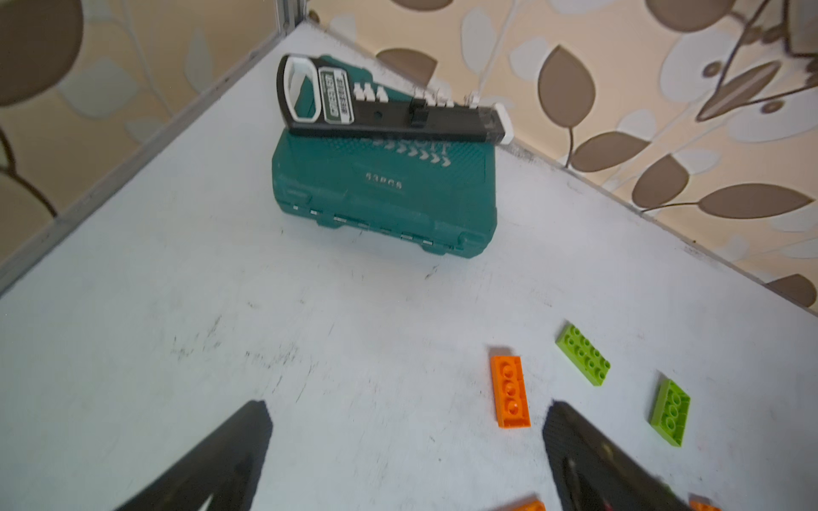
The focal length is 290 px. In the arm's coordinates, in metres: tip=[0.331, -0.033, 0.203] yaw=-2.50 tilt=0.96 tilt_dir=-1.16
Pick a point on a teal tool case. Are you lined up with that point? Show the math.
Teal tool case: pixel (385, 194)
Spot straight below the gripper: (341, 409)
Error right in the image ≈ 0.020 m
Error up in the image ≈ 0.190 m
Image right, in the arm's axes = (cos(yaw), sin(yaw)) = (cos(-2.50), sin(-2.50)) = (-0.801, -0.598)
Image up, in the arm's axes = (-sin(yaw), cos(yaw)) = (0.598, -0.801)
Move = error right · image right + error up · image up = 0.020 · (-0.801, -0.598) + 0.190 · (0.598, -0.801) = (0.098, -0.164) m
Goal = tip + move = (0.331, -0.033) + (0.098, -0.164) = (0.429, -0.197) m
Length of the move = √(0.098² + (-0.164)²) = 0.191 m
Lined up (within 0.02 m)? 0.191 ≥ 0.02, so no
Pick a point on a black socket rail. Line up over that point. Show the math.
Black socket rail: pixel (389, 111)
Spot straight below the gripper: (341, 409)
Error right in the image ≈ 0.017 m
Error up in the image ≈ 0.288 m
Image right, in the arm's axes = (cos(yaw), sin(yaw)) = (cos(-2.50), sin(-2.50)) = (-0.801, -0.598)
Image up, in the arm's axes = (-sin(yaw), cos(yaw)) = (0.598, -0.801)
Move = error right · image right + error up · image up = 0.017 · (-0.801, -0.598) + 0.288 · (0.598, -0.801) = (0.159, -0.241) m
Goal = tip + move = (0.331, -0.033) + (0.159, -0.241) = (0.490, -0.274) m
Length of the move = √(0.159² + (-0.241)²) = 0.289 m
Lined up before moving (within 0.02 m)? 0.289 ≥ 0.02, so no
